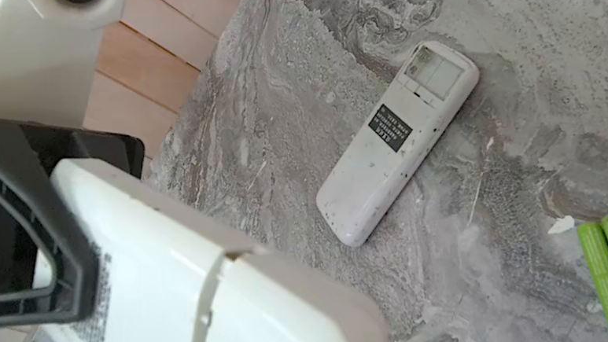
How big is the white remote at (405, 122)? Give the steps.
True span ≈ 13.3 cm
Opposite edges: (332, 229), (456, 51)
Span in the image = √((456 - 332)² + (229 - 51)²) = 217 px
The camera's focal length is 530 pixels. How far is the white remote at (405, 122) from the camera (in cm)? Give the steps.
Distance = focal length × true span / span in the image = 530 × 13.3 / 217 = 32.5 cm
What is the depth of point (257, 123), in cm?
50.9
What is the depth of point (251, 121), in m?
0.515
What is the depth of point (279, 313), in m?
0.095
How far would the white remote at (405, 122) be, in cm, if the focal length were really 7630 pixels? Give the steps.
Distance = focal length × true span / span in the image = 7630 × 13.3 / 217 = 467.6 cm
